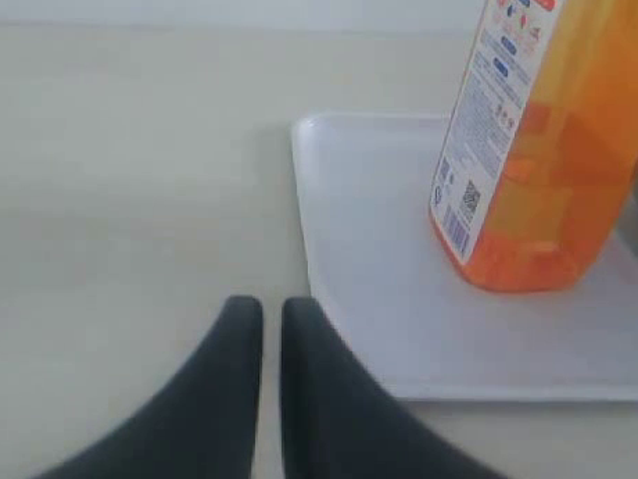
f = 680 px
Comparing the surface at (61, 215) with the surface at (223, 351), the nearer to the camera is the surface at (223, 351).
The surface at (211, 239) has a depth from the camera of 40.5 centimeters.
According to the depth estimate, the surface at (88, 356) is 32.9 centimeters from the camera.
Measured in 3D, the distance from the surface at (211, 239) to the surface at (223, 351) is 31.5 centimeters.
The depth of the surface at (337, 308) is 37.0 centimeters.
